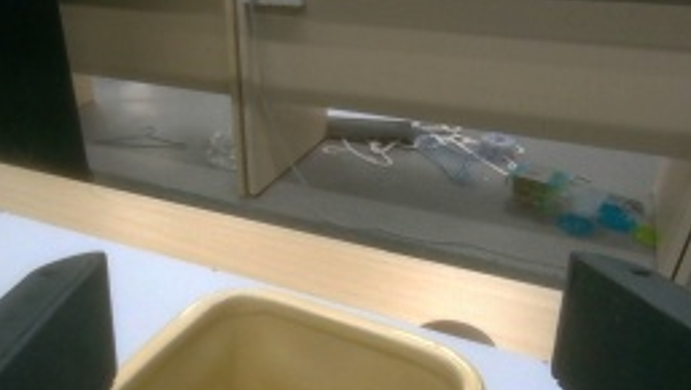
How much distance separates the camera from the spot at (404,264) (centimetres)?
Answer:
around 41.5 cm
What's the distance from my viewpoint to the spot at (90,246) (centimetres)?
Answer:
around 39.1 cm
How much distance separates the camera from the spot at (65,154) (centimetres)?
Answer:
around 127.7 cm
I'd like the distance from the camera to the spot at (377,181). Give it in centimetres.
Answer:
around 196.7 cm
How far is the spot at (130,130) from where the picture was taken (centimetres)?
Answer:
around 233.7 cm
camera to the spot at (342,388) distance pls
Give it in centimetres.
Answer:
around 16.8 cm
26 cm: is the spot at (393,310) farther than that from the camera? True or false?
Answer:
true
